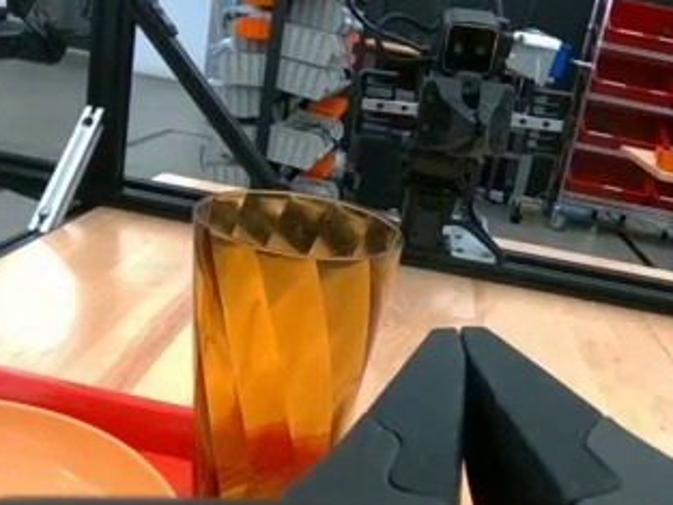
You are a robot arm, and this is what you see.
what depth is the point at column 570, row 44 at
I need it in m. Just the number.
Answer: 4.040
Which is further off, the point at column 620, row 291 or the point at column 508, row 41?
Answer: point at column 620, row 291
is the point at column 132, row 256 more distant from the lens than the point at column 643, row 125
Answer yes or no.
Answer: no
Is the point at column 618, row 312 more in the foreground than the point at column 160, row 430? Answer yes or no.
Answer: no
